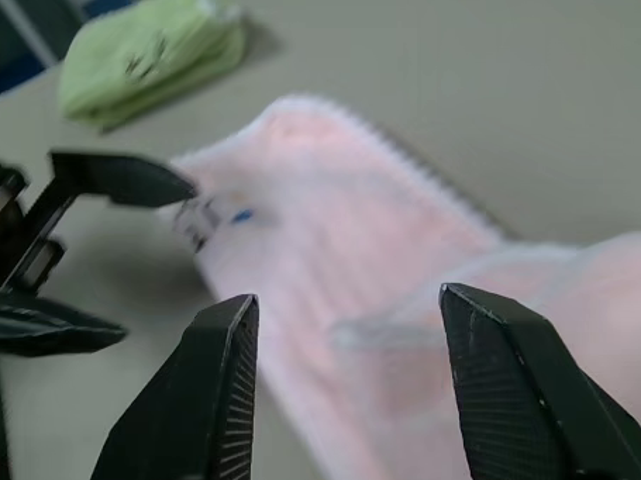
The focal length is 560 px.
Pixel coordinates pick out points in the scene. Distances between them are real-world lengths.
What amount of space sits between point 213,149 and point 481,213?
17.9cm

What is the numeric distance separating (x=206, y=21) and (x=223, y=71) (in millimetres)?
42

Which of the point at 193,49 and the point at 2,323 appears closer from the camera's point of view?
the point at 2,323

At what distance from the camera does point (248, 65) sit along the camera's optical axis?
0.457m

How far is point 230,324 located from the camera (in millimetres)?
80

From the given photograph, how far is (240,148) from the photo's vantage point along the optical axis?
1.114ft

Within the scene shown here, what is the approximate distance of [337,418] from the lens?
7.87 inches

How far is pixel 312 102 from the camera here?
336 millimetres

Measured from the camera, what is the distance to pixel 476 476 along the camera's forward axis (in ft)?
0.280

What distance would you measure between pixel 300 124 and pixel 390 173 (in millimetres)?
80

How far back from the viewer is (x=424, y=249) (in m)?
0.232

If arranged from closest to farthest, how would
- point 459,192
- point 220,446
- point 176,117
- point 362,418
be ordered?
point 220,446
point 362,418
point 459,192
point 176,117

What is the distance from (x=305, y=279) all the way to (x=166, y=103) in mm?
276

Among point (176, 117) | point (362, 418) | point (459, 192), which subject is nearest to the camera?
point (362, 418)

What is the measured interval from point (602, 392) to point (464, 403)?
2.9 centimetres

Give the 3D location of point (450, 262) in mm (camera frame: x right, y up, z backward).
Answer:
(51, -9, -222)

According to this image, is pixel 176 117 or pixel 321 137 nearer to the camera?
pixel 321 137

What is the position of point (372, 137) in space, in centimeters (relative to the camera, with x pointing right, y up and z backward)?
(2.8, 5.4, -30.0)

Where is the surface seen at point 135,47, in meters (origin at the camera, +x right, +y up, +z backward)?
(-0.153, 0.160, -0.466)

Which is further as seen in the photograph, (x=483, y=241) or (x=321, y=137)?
(x=321, y=137)

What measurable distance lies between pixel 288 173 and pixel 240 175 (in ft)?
0.116

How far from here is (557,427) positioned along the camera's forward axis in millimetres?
62

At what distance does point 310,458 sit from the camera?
196mm
